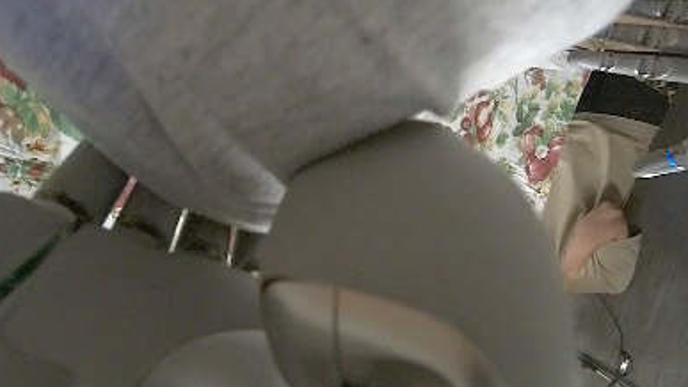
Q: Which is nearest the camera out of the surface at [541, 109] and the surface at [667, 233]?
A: the surface at [541, 109]
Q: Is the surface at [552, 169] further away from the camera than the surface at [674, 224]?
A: no
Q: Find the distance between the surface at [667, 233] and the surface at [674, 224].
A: 0.04m
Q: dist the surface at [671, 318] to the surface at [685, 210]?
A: 0.40m
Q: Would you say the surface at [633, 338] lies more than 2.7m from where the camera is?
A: no
